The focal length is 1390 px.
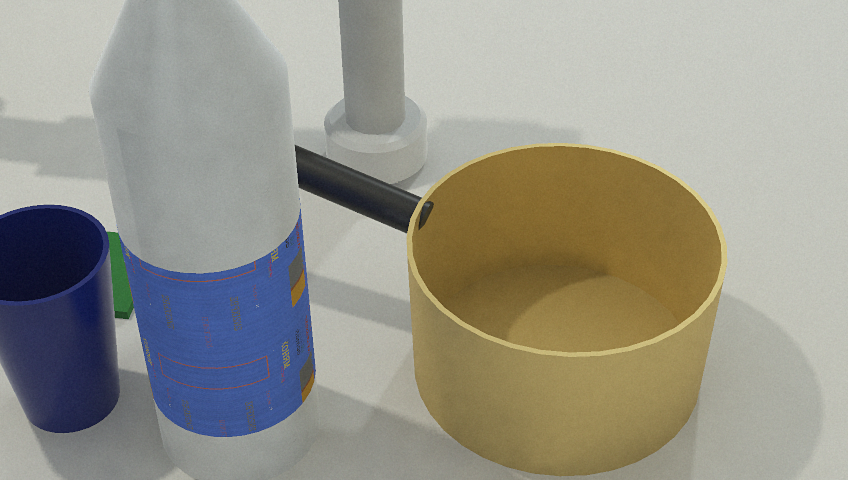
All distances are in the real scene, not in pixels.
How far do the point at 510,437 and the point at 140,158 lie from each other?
25.4 cm

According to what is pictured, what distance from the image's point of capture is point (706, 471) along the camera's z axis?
2.444 feet

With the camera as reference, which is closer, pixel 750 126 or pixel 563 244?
pixel 563 244

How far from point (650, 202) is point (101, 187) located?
368mm

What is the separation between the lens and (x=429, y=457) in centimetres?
75.4

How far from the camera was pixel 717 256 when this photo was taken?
2.447ft

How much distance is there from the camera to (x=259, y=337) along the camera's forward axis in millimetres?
675

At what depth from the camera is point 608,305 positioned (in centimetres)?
83.4

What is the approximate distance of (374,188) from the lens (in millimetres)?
770

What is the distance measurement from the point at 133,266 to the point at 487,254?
0.26m

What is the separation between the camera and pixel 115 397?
0.78 m

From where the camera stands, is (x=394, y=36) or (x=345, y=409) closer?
(x=345, y=409)

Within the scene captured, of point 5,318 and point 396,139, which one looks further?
point 396,139

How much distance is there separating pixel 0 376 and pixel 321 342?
185 millimetres

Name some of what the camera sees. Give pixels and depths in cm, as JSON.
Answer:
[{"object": "cup", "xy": [64, 327], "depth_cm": 70.9}]

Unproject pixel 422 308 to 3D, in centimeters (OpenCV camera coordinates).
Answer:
(-0.1, 3.6, 72.5)

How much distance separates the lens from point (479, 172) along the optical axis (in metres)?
0.80

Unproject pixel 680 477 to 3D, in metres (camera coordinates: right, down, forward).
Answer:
(0.137, 0.127, 0.742)
